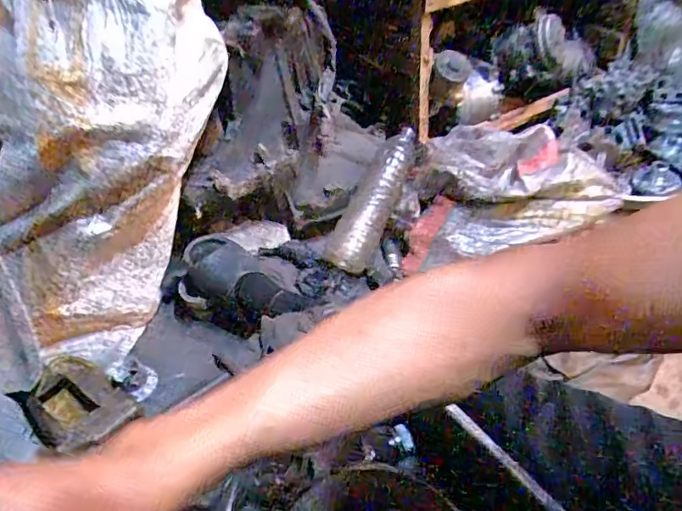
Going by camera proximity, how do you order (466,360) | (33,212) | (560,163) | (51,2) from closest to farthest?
(466,360), (51,2), (33,212), (560,163)

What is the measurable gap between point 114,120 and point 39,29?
0.124 meters

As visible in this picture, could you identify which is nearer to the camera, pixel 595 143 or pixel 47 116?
pixel 47 116

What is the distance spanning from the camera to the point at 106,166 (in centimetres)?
67.3

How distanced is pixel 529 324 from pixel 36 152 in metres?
0.654

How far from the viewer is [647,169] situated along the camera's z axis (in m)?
1.030

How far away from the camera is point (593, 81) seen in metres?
1.148

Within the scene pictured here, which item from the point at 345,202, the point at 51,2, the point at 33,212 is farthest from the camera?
the point at 345,202

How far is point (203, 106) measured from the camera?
763mm

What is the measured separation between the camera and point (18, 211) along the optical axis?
2.455ft

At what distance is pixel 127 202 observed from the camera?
0.744 m

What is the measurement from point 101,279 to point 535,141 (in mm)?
775

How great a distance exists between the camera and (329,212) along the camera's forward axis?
1016mm

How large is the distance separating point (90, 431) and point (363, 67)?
0.762 m

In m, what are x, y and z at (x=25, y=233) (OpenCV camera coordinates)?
(-0.470, -0.034, 0.760)

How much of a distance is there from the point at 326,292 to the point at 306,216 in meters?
0.161

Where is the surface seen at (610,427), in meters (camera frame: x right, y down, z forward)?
(0.249, 0.159, 0.480)

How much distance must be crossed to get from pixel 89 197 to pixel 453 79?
0.694m

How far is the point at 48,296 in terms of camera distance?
0.781m

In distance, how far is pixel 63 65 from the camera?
1.913ft

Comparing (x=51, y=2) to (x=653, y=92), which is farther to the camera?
(x=653, y=92)

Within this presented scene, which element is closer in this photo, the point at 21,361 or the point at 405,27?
the point at 21,361

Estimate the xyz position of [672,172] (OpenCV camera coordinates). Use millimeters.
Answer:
(662, -167, 1030)
